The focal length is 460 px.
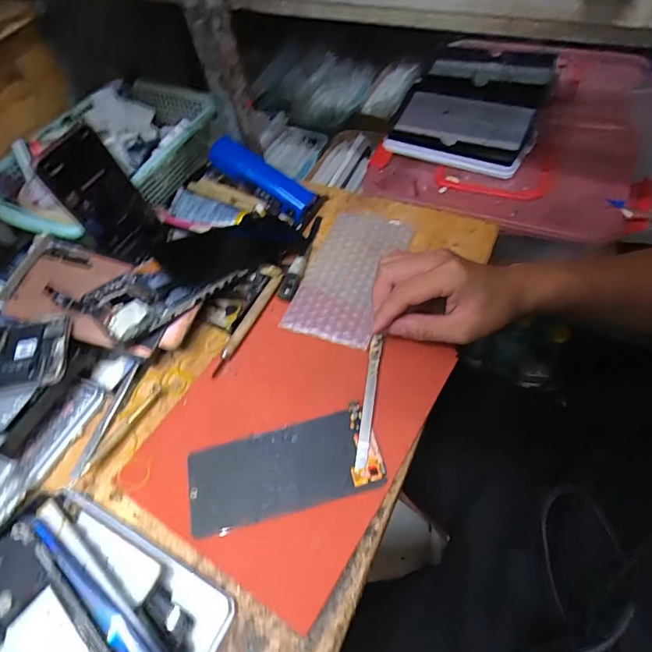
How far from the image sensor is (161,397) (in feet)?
1.418

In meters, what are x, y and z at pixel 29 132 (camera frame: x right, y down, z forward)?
(-0.357, -0.232, 0.555)

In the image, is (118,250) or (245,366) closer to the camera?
(245,366)

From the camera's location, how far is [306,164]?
734mm

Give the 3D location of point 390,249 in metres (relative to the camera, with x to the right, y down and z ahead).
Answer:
(0.069, -0.082, 0.494)

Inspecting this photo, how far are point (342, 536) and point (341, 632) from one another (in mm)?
60

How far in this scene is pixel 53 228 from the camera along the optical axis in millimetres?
472

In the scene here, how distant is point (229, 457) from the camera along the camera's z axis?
0.389 meters

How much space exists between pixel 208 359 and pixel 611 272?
372 mm

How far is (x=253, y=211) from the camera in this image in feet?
1.767

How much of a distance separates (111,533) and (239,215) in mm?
332

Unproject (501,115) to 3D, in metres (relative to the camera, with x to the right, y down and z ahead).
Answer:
(0.223, -0.267, 0.585)

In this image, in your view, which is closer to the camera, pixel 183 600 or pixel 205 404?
pixel 183 600

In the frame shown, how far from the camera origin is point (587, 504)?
36.7 centimetres

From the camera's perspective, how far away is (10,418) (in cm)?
38.5

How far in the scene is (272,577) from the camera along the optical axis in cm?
33.8

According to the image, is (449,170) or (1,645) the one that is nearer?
(1,645)

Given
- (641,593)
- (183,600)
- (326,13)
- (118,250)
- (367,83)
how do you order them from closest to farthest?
(641,593) → (183,600) → (326,13) → (118,250) → (367,83)

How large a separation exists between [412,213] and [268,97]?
1.438 feet

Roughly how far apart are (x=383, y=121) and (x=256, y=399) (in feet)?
1.684

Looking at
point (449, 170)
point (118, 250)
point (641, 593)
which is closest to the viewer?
point (641, 593)

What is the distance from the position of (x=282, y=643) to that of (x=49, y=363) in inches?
11.50

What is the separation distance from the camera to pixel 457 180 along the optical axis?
577mm
